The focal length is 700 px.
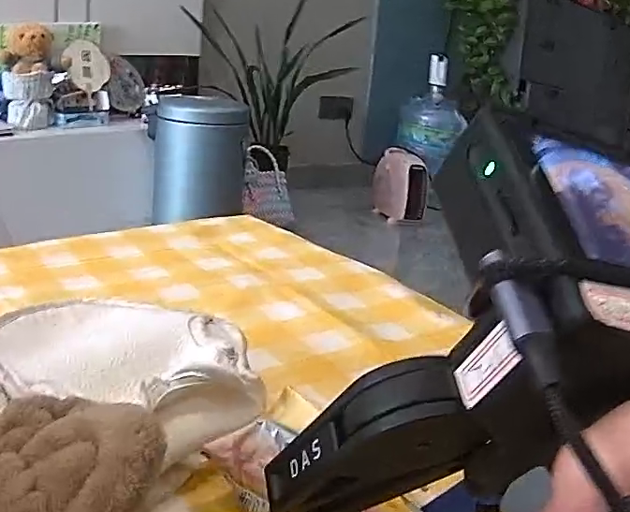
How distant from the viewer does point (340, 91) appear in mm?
2485

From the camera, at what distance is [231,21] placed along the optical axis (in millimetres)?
2113

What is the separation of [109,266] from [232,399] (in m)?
0.27

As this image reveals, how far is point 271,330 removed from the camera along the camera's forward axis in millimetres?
459

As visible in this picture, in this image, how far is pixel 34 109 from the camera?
1.65 meters

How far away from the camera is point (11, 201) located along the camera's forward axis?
1.58 meters

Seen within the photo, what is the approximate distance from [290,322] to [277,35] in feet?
6.31

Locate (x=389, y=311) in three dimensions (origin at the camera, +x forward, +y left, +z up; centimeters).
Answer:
(52.1, -5.6, -4.0)

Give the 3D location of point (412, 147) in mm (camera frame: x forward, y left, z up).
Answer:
(2551, -366, 404)

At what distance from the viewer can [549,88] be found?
2732mm

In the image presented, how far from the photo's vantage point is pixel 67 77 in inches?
68.50

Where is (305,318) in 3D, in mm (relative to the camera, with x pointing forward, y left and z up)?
(483, 6, -43)

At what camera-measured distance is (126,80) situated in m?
1.88

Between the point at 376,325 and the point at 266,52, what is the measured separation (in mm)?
1882

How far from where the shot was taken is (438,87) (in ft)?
8.41

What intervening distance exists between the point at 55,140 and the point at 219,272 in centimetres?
123.4

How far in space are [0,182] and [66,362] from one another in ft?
4.57
